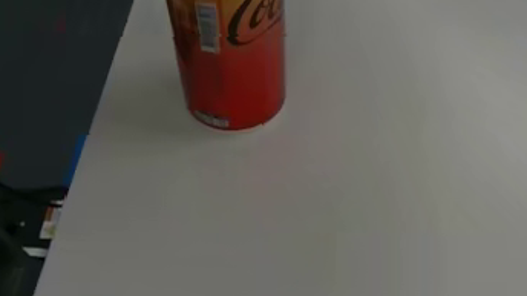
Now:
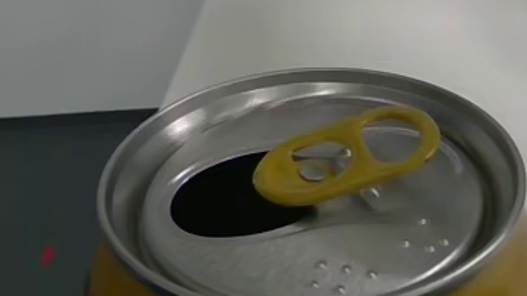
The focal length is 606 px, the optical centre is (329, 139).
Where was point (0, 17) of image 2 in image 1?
out of view
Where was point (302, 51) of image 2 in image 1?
out of view
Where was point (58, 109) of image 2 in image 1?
out of view
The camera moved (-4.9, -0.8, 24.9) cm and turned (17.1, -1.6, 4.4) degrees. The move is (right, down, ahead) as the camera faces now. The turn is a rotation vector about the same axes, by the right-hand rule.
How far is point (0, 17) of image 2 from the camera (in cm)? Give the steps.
In image 1: out of view, so can't triangulate
Depth: about 164.2 cm
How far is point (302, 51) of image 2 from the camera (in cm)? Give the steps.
In image 1: out of view, so can't triangulate
Depth: about 42.5 cm
